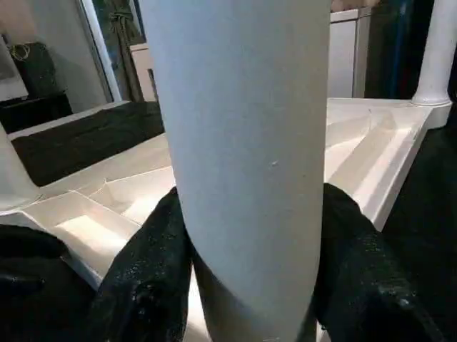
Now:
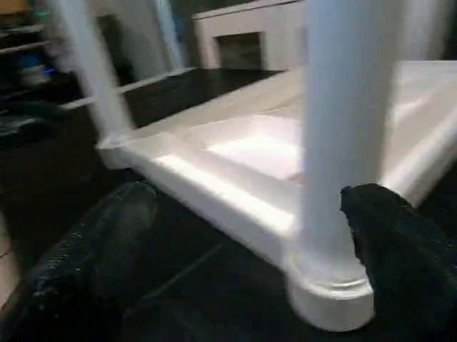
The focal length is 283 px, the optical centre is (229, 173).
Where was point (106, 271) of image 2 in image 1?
on the gripper
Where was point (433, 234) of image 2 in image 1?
on the gripper
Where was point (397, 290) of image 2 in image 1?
on the gripper
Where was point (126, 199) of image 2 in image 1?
on the gripper
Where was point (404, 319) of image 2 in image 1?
on the gripper
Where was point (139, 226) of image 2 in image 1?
on the gripper
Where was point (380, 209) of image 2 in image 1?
on the gripper
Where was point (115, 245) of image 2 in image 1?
on the gripper
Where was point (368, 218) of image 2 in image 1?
on the gripper
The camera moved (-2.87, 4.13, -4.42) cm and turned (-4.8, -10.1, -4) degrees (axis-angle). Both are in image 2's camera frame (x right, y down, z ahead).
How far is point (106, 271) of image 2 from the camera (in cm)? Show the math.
Same point in image 1: it moves with the camera, so can't triangulate
Estimated depth ≈ 6.8 cm
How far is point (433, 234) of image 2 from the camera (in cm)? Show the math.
Same point in image 1: it moves with the camera, so can't triangulate
Estimated depth ≈ 6.3 cm
